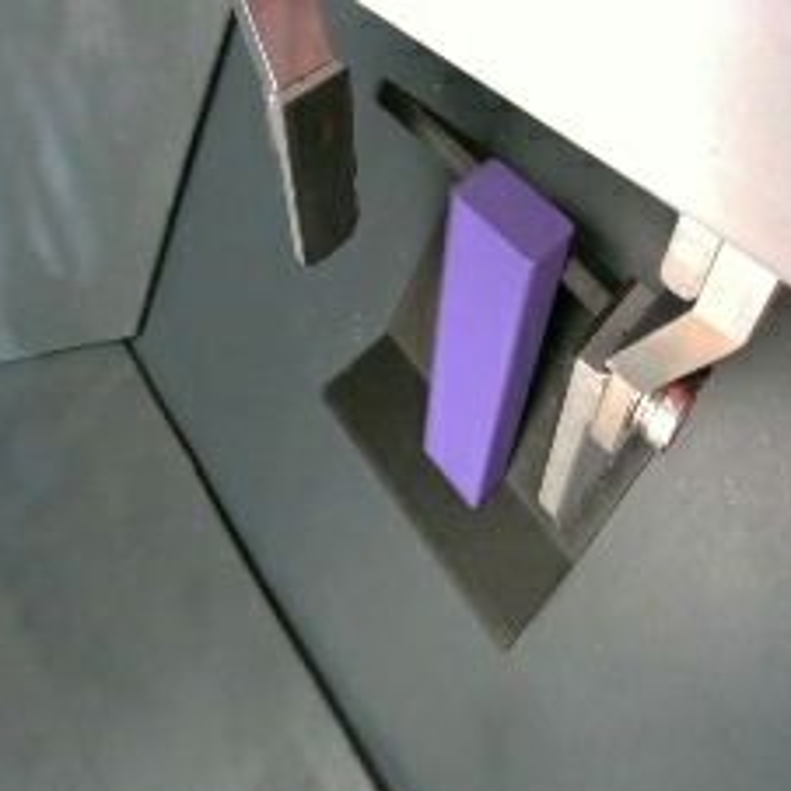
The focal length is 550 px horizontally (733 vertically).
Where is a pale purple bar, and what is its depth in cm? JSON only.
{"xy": [505, 243], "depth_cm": 15.3}
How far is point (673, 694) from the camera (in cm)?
21.6
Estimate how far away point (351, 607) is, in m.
0.31
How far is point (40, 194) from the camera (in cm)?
34.5
